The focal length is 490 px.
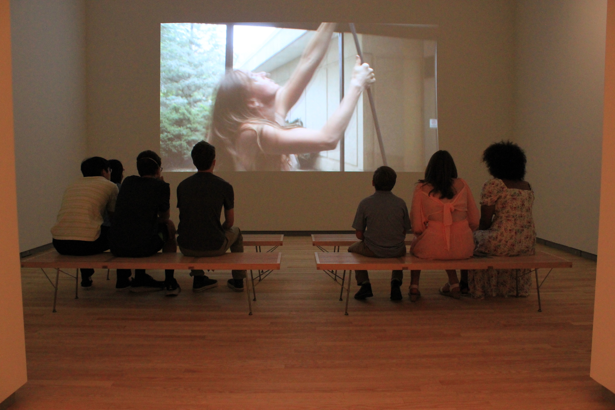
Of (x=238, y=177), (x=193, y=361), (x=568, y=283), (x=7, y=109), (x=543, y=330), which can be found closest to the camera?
(x=7, y=109)

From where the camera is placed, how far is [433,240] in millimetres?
3398

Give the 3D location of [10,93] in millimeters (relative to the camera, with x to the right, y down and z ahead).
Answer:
(-1172, -441, 1925)

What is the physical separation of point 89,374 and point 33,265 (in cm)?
138

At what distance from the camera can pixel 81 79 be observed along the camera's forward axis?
7117 mm

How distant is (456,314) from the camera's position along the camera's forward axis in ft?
10.7

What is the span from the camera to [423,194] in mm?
3410

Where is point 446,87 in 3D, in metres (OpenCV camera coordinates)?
(2.12, -1.80, 7.44)

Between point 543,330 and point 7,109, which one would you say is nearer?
point 7,109

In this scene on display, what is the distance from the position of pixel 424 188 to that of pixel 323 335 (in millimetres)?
1284

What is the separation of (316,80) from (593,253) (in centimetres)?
433

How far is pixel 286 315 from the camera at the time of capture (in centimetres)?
323

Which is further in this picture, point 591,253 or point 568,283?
point 591,253

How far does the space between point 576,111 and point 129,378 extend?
18.9 feet

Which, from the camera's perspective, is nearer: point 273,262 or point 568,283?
point 273,262

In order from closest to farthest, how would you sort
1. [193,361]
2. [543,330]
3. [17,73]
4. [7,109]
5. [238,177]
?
[7,109] < [193,361] < [543,330] < [17,73] < [238,177]

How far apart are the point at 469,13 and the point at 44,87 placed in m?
6.05

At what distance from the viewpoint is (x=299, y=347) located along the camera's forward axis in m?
2.63

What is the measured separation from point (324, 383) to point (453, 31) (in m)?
6.61

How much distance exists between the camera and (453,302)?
3.56 metres

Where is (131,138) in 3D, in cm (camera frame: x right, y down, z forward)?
(-264, -100, 732)

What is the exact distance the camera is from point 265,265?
10.5ft

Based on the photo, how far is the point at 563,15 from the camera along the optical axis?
6172 mm
